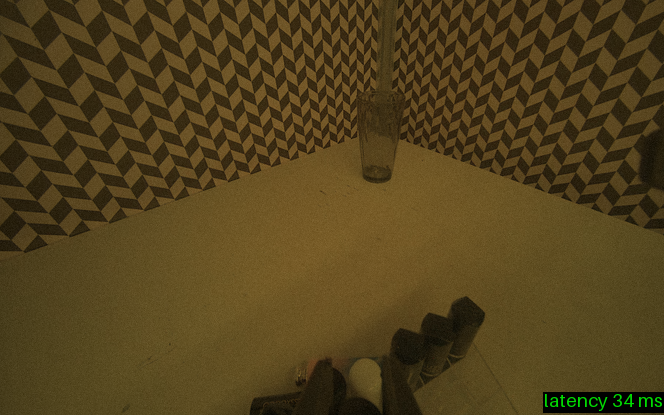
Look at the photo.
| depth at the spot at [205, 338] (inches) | 9.9 |
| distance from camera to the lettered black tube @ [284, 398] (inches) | 7.5 |
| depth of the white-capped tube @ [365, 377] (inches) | 2.9 |
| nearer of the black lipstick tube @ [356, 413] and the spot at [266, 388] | black lipstick tube @ [356, 413] |
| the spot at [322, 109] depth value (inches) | 23.6 |
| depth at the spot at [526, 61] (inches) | 17.3 |
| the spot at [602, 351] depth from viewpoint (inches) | 8.2 |
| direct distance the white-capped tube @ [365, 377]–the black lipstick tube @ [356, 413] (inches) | 0.6 |
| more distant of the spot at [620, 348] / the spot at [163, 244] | spot at [163, 244] |
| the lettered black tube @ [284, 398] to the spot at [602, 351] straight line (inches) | 11.9 |
